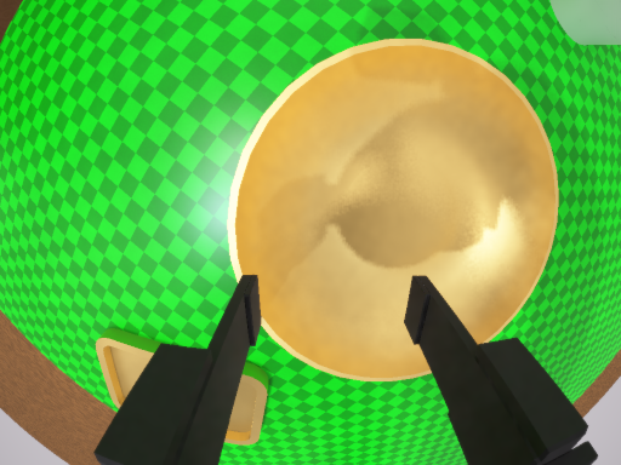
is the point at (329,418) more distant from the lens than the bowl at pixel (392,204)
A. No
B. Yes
B. Yes
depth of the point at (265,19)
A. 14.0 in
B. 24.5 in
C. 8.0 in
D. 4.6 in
D. 4.6 in
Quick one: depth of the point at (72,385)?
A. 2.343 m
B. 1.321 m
B. 1.321 m
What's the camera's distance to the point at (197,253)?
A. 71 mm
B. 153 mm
B. 153 mm
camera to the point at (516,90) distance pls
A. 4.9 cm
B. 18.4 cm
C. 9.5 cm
C. 9.5 cm
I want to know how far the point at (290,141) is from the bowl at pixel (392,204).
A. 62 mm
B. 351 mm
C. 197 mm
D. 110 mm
A. 62 mm
